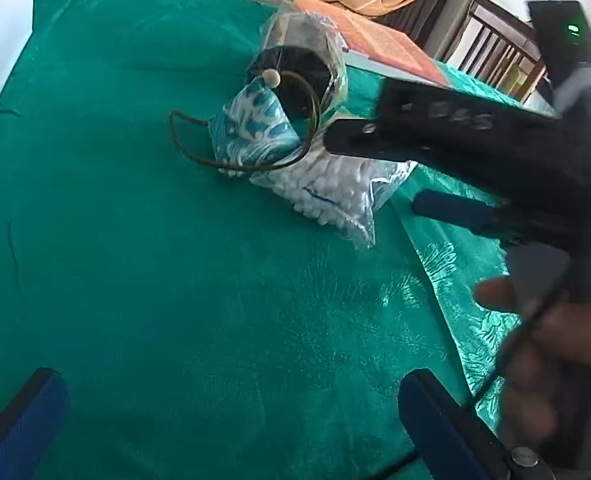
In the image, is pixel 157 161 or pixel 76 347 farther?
pixel 157 161

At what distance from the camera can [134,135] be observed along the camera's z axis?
7.80 inches

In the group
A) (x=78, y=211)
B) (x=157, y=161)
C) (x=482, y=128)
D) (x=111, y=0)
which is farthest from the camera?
(x=111, y=0)

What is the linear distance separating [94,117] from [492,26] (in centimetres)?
261.2

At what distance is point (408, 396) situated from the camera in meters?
0.10

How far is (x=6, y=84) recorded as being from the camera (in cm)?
19.0

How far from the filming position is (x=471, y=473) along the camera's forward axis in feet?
0.22

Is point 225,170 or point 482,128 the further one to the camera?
point 225,170

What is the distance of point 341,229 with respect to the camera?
19.9 cm

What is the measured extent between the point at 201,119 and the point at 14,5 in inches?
6.26

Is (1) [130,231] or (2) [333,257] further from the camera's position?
(2) [333,257]

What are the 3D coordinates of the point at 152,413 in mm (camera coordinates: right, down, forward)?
(-45, 57, 114)

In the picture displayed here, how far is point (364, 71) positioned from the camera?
1.326 ft

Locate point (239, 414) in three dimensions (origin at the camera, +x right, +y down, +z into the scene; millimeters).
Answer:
(-18, 60, 125)

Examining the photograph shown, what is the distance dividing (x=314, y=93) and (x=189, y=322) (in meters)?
0.16

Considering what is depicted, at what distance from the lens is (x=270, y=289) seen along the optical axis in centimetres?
16.6

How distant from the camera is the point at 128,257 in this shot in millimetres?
148

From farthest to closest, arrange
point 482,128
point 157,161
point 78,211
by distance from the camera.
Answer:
point 157,161, point 78,211, point 482,128

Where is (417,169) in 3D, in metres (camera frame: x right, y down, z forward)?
(0.095, -0.054, 0.292)

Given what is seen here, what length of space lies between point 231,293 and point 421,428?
0.302 feet

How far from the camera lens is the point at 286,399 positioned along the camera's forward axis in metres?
0.14

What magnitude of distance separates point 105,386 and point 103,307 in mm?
31

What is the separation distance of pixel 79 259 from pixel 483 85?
74.7cm
